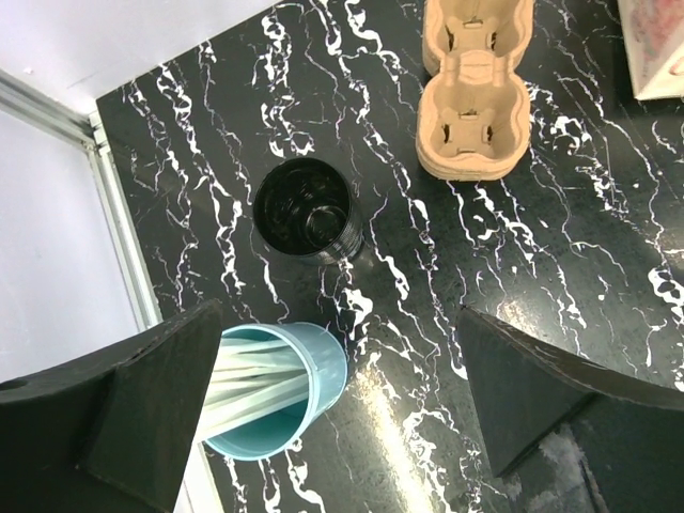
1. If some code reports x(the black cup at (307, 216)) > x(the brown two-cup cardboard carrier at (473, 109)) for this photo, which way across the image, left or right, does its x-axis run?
left
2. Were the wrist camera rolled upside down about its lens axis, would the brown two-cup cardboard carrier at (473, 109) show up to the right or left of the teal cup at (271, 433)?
left
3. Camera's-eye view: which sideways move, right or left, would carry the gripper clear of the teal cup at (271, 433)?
right
